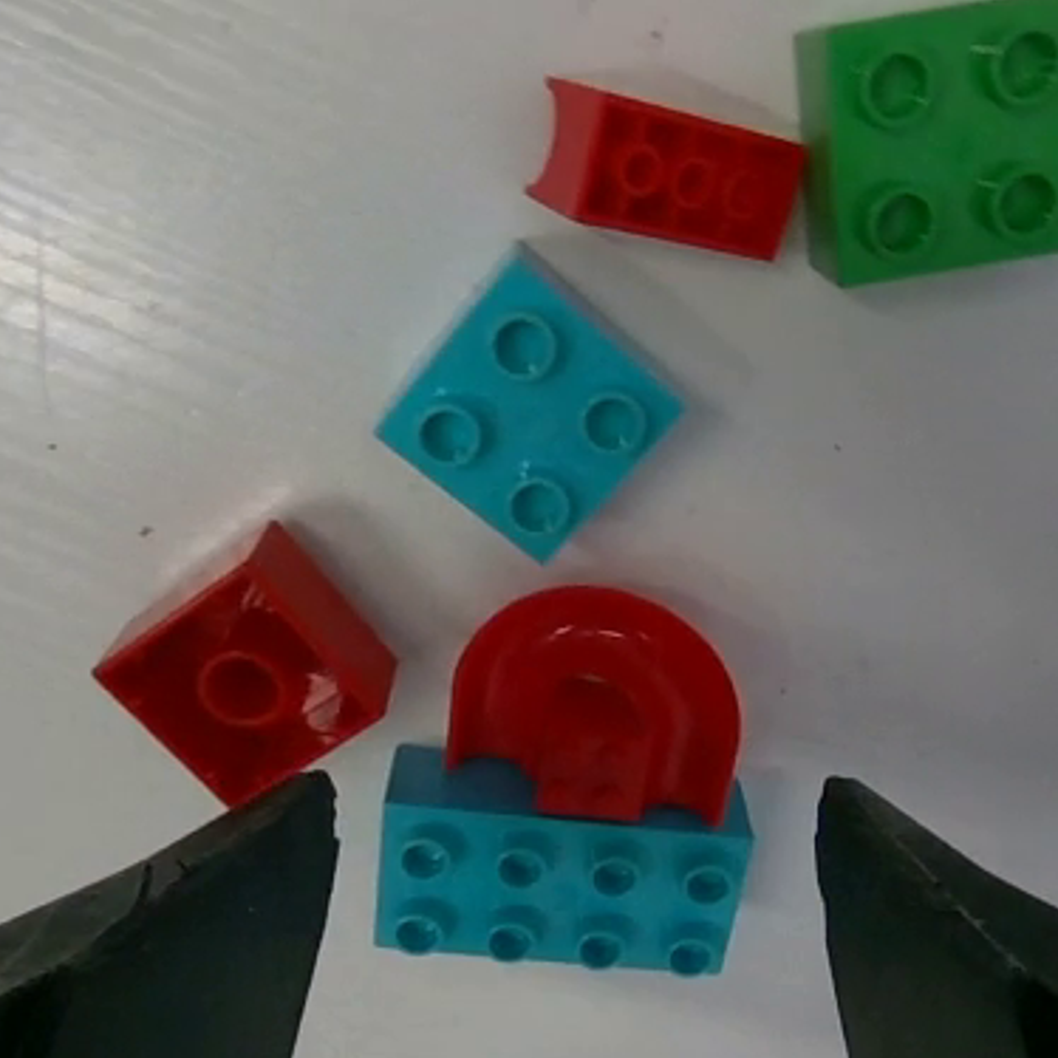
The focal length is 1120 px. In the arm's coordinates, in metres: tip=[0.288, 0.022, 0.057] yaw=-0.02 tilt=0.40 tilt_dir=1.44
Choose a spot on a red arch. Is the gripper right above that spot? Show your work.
Red arch: at (592, 688)
Going straight down, the gripper lands at: (569, 669)
Offset right in the picture ≈ 0.003 m
Offset up in the picture ≈ -0.003 m
Picture right, in the arm's axes = (cos(yaw), sin(yaw)) = (cos(-0.02), sin(-0.02)) = (1.000, -0.020)
Picture up, in the arm's axes = (-sin(yaw), cos(yaw)) = (0.020, 1.000)
Move = offset right × picture right + offset up × picture up = 0.003 × (1.000, -0.020) + (-0.003) × (0.020, 1.000) = (0.003, -0.003) m
New position = tip + move = (0.288, 0.022) + (0.003, -0.003) = (0.291, 0.019) m
Distance to move = √(0.003² + (-0.003)²) = 0.004 m
Lined up (within 0.02 m)? 0.004 < 0.02, so yes
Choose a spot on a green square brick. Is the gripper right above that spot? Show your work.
Green square brick: at (937, 114)
Going straight down, the gripper lands at: (569, 669)
Offset right in the picture ≈ 0.048 m
Offset up in the picture ≈ 0.082 m
Picture right, in the arm's axes = (cos(yaw), sin(yaw)) = (cos(-0.02), sin(-0.02)) = (1.000, -0.020)
Picture up, in the arm's axes = (-sin(yaw), cos(yaw)) = (0.020, 1.000)
Move = offset right × picture right + offset up × picture up = 0.048 × (1.000, -0.020) + 0.082 × (0.020, 1.000) = (0.050, 0.081) m
New position = tip + move = (0.288, 0.022) + (0.050, 0.081) = (0.338, 0.103) m
Distance to move = √(0.050² + 0.081²) = 0.095 m
Lined up (within 0.02 m)? 0.095 ≥ 0.02, so no
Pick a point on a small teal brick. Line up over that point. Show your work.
Small teal brick: at (485, 878)
Going straight down, the gripper lands at: (569, 669)
Offset right in the picture ≈ -0.016 m
Offset up in the picture ≈ -0.036 m
Picture right, in the arm's axes = (cos(yaw), sin(yaw)) = (cos(-0.02), sin(-0.02)) = (1.000, -0.020)
Picture up, in the arm's axes = (-sin(yaw), cos(yaw)) = (0.020, 1.000)
Move = offset right × picture right + offset up × picture up = -0.016 × (1.000, -0.020) + (-0.036) × (0.020, 1.000) = (-0.017, -0.036) m
New position = tip + move = (0.288, 0.022) + (-0.017, -0.036) = (0.271, -0.014) m
Distance to move = √((-0.017)² + (-0.036)²) = 0.040 m
Lined up before the move (within 0.02 m)? 0.040 ≥ 0.02, so no
